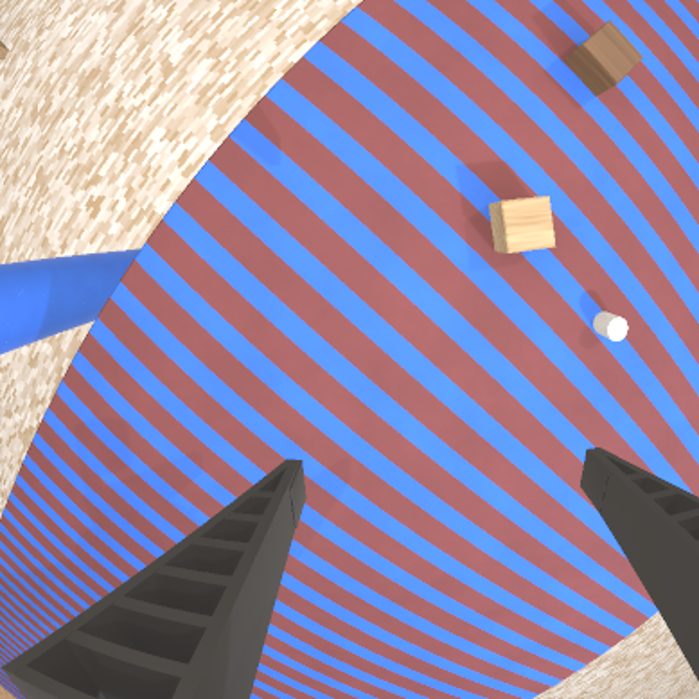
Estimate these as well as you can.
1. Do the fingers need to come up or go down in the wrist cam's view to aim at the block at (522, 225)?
Go up to aim at the block at (522, 225).
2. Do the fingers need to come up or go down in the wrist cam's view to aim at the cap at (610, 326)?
Go up to aim at the cap at (610, 326).
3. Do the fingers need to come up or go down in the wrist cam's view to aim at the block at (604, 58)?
Go up to aim at the block at (604, 58).
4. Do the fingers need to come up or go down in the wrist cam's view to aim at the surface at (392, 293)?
Go up to aim at the surface at (392, 293).
